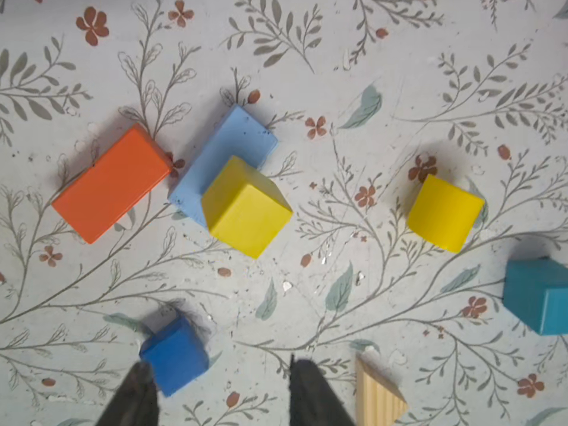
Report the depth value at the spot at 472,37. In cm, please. 22.4 cm
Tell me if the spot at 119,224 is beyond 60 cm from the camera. no
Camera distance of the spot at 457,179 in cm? 25.2 cm
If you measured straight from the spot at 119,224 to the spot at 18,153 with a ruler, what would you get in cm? 6.5 cm
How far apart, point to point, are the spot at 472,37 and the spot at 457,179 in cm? 7.6 cm
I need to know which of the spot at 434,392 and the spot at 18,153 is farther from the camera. the spot at 434,392
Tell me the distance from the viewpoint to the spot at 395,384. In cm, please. 29.3 cm
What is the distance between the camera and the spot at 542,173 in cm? 26.0 cm
